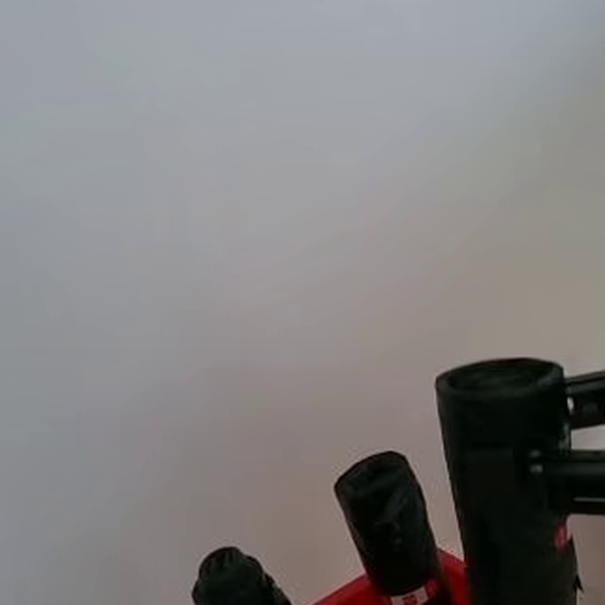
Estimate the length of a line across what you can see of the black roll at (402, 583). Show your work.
Actual size ≈ 3.8 cm
Opposite edges: (377, 593), (440, 569)
Size in the image = √((440 - 377)² + (593 - 569)²) = 67 px
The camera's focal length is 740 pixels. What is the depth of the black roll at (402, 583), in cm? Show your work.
Distance from the camera = focal length × actual size / size in the image = 740 × 3.8 / 67 = 42.0 cm
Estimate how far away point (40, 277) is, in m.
0.450
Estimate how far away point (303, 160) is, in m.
0.515
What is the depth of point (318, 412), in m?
0.555
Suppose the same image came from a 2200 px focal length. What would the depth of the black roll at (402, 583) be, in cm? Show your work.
Distance from the camera = focal length × actual size / size in the image = 2200 × 3.8 / 67 = 124.8 cm
